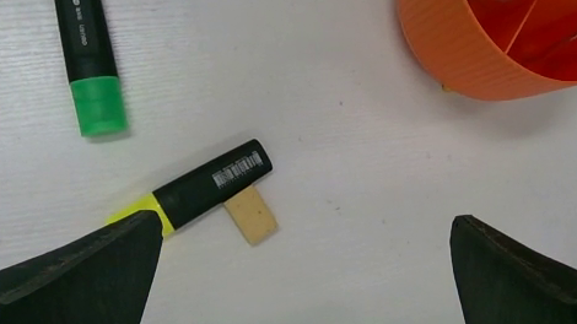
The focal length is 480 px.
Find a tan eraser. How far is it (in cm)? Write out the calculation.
Pixel: (252, 215)
Endpoints: (237, 225), (267, 206)
Size in pixels = sqrt((267 - 237)**2 + (225 - 206)**2) = 36 px
Physical size ~ 2.2 cm
Depth = focal length * physical size / size in pixels = 480 * 2.2 / 36 = 29.3 cm
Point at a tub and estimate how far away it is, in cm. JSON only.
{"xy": [510, 12], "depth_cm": 28.0}
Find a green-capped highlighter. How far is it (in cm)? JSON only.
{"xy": [87, 47], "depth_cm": 27.7}
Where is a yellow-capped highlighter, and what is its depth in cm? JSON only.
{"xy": [197, 187], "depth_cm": 29.1}
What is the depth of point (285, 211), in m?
0.321
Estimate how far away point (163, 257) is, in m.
0.297
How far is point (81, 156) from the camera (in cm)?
28.6
